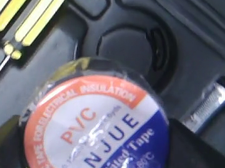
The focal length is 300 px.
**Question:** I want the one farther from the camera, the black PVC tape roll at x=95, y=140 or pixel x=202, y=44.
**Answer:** It's pixel x=202, y=44.

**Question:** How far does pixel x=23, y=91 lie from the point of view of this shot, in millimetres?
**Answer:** The camera is 193 mm from pixel x=23, y=91.

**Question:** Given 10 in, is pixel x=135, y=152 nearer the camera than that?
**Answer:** Yes.

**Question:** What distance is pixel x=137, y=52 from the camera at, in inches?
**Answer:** It's roughly 7.5 in from the lens.

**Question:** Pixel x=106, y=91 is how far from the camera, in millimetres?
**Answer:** Somewhere near 101 mm.

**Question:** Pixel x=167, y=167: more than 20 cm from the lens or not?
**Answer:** No.

